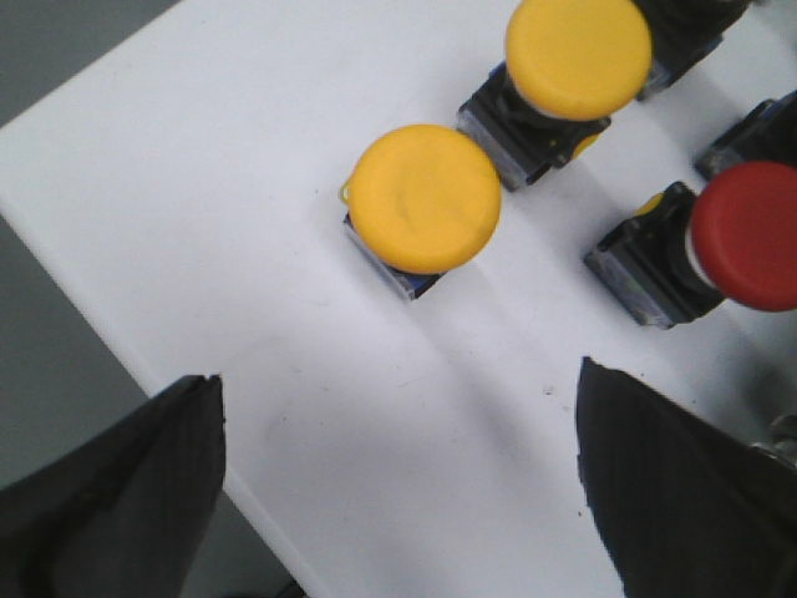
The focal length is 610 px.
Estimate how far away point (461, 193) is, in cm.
15.0
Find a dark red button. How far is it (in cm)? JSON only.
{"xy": [745, 211], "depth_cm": 15.3}
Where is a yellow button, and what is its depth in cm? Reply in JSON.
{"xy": [579, 55], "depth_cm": 15.5}
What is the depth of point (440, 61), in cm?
23.3
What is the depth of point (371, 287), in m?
0.22
